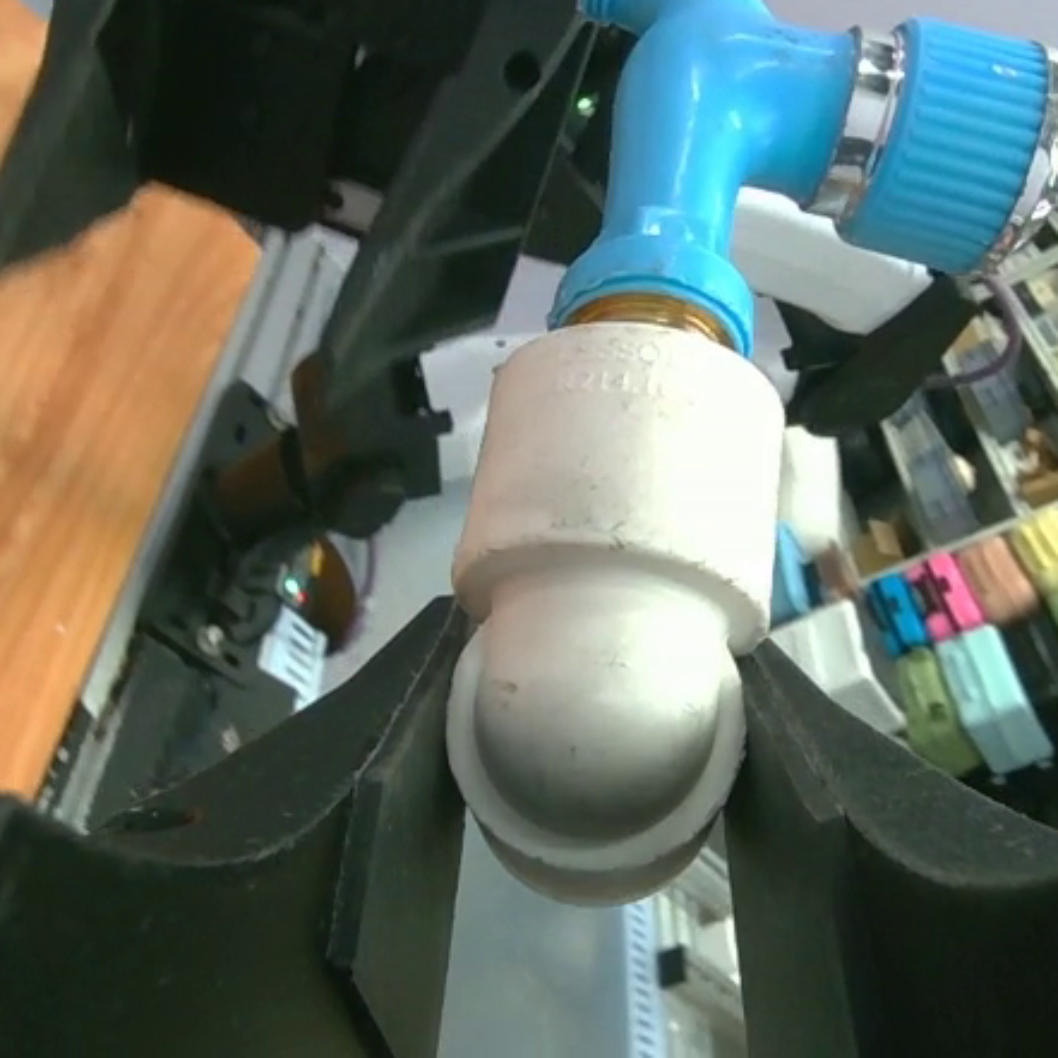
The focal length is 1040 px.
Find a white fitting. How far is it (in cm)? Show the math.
Location: (612, 564)
Edge pixels: (588, 900), (631, 325)
Size in the image = sqrt((631 - 588)^2 + (900 - 325)^2) = 577 px
Physical size: about 6.4 cm
Distance from the camera = focal length * physical size / size in the image = 1040 * 6.4 / 577 = 11.5 cm
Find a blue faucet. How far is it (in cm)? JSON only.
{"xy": [900, 128], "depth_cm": 15.8}
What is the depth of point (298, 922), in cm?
6.1
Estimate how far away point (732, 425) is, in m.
0.12
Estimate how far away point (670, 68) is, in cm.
15.7
